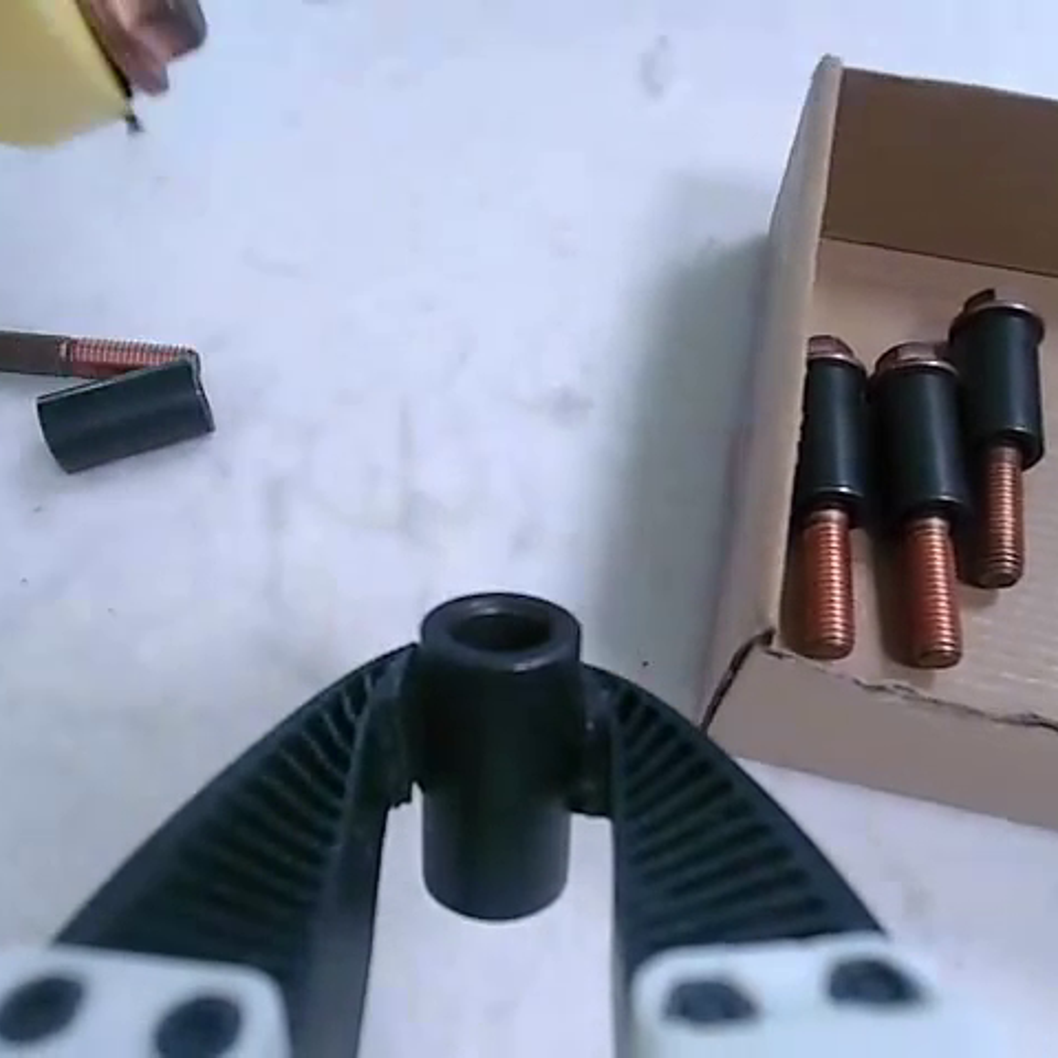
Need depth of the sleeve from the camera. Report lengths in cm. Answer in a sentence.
From the look of it, the sleeve is 11.8 centimeters from the camera.
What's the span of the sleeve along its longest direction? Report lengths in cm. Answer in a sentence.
From one end to the other, the sleeve is roughly 4.2 centimeters.
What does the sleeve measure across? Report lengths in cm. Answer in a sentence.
The physical width of the sleeve comes out to 2.1 centimeters.
